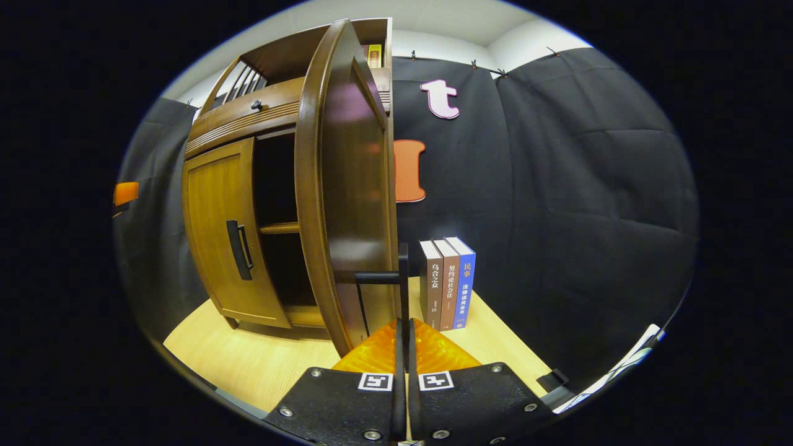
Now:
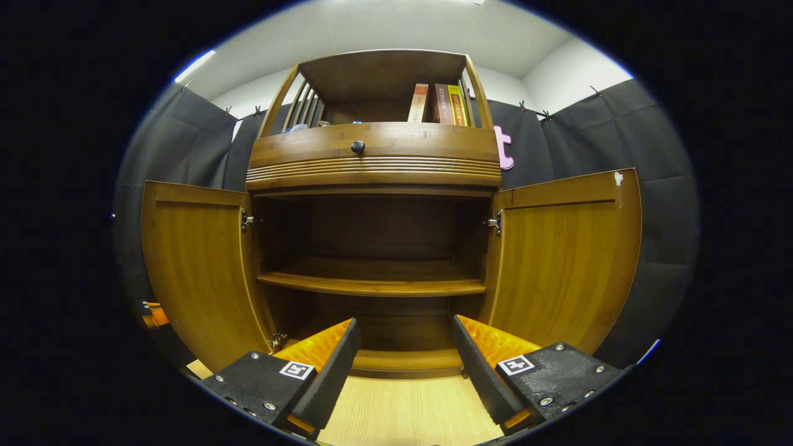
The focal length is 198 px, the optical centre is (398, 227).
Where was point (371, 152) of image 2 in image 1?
[269, 106]
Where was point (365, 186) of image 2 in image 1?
[262, 135]
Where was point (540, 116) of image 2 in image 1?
[495, 74]
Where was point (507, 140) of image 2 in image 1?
[451, 92]
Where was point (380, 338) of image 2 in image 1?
hidden
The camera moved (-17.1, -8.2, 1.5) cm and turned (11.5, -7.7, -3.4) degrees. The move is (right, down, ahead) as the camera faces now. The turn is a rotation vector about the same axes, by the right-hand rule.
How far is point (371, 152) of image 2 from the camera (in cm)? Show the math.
Same point in image 1: (269, 106)
Lens distortion: too large to triangulate
Depth by eye ≈ 35.4 cm
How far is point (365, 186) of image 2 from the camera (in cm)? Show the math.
Same point in image 1: (262, 135)
Lens distortion: too large to triangulate
Depth by eye ≈ 36.6 cm
